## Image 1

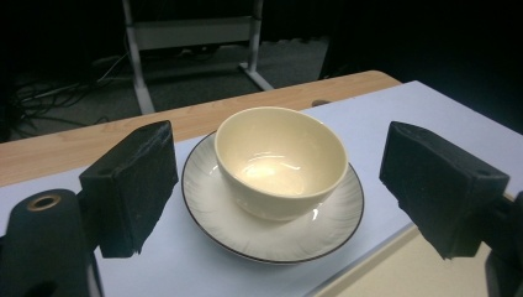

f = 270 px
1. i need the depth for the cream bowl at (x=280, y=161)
Roughly 30.6 cm.
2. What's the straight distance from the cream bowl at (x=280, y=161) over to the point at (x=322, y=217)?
Roughly 7.7 cm.
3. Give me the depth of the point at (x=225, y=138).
Roughly 25.7 cm.
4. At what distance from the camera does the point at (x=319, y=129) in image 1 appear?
Roughly 27.3 cm.
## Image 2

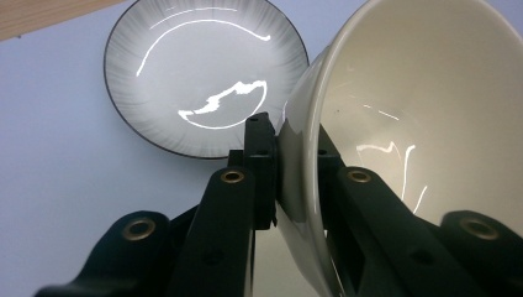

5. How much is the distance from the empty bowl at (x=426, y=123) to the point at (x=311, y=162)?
Roughly 11.1 cm.
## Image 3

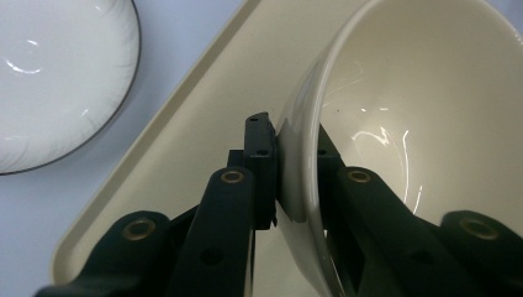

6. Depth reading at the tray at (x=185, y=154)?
Roughly 20.9 cm.
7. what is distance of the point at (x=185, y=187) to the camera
Roughly 20.6 cm.
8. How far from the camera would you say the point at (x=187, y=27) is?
Roughly 22.5 cm.
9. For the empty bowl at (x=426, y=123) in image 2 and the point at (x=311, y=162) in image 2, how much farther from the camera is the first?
Roughly 7.5 cm.
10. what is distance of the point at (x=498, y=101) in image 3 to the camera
Roughly 12.3 cm.
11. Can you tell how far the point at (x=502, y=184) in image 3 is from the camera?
Roughly 12.5 cm.
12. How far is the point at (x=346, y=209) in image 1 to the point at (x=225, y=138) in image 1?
Roughly 13.8 cm.
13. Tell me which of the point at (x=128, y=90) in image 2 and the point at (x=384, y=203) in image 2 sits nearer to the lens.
The point at (x=384, y=203) in image 2.
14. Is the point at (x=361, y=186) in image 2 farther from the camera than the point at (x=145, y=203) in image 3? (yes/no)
No.
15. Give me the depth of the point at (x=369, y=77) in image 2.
Roughly 13.6 cm.
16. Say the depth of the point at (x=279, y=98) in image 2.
Roughly 25.9 cm.
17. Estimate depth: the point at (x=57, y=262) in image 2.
Roughly 19.9 cm.
